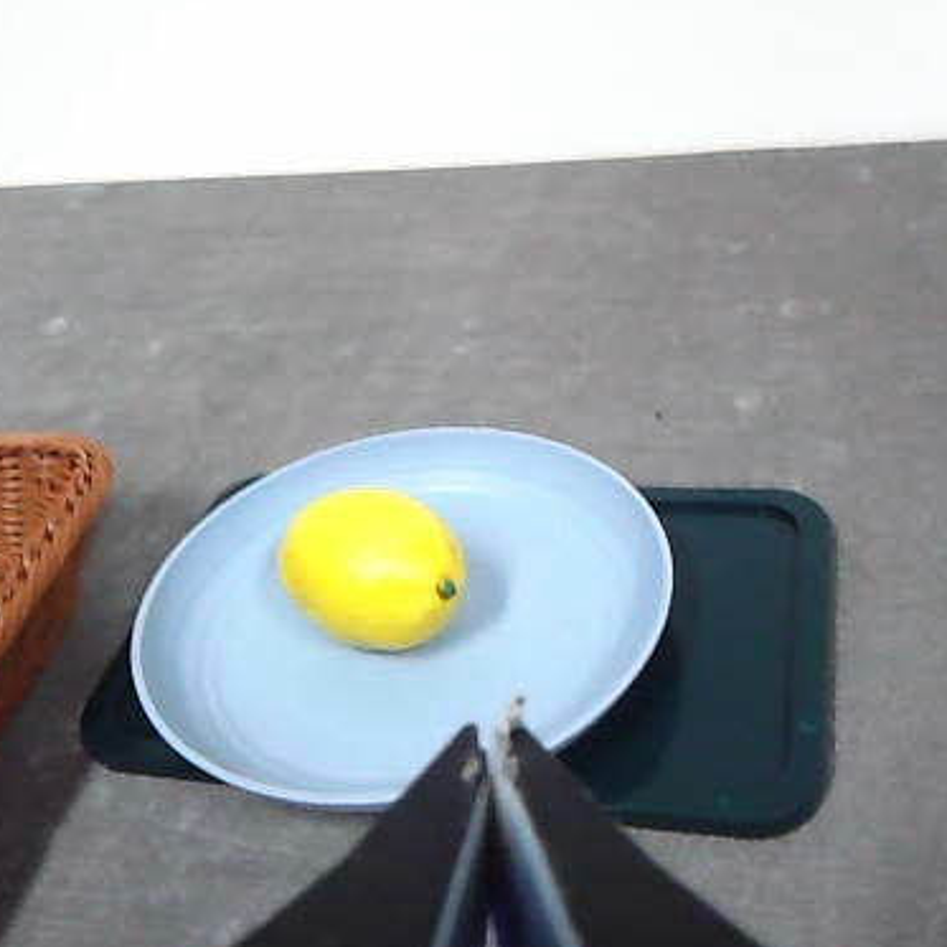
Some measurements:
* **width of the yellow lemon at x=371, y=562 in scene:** 6.5 centimetres
